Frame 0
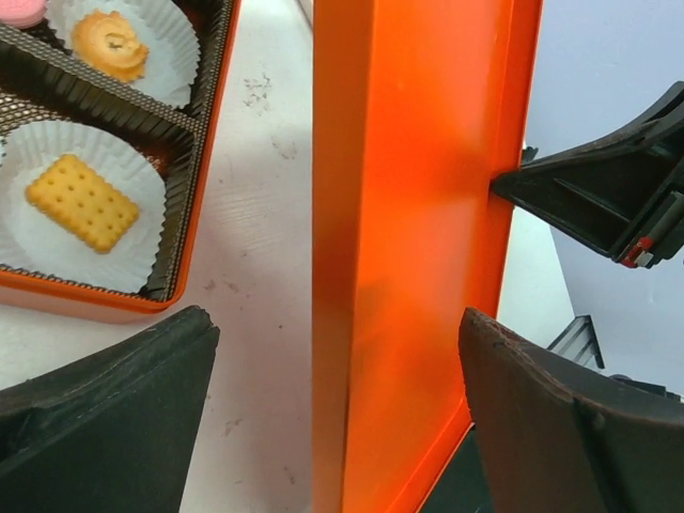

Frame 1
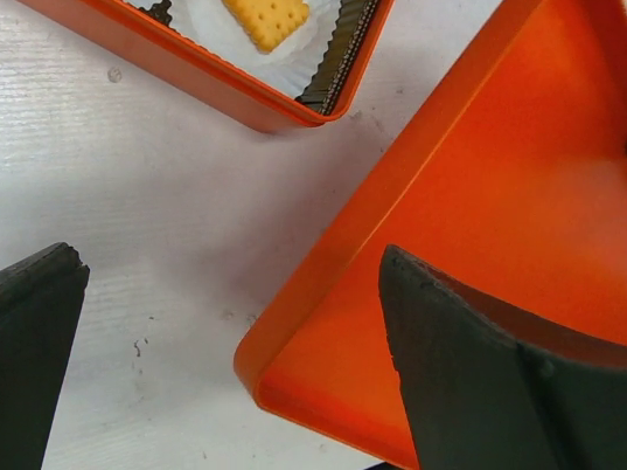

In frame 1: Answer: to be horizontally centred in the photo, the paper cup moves right.
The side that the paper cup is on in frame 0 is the left.
